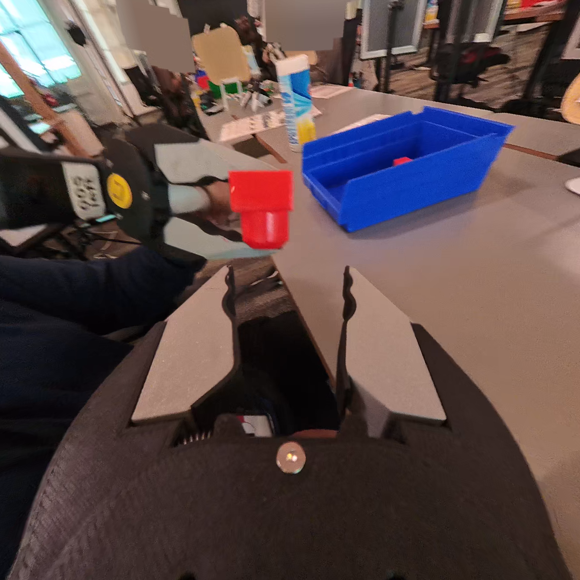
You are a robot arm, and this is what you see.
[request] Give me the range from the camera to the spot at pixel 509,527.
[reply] 44 mm
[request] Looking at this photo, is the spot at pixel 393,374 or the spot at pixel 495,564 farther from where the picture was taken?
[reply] the spot at pixel 393,374
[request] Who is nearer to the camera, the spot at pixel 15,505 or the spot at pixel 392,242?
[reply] the spot at pixel 15,505
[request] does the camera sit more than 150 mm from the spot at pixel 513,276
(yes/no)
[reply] yes
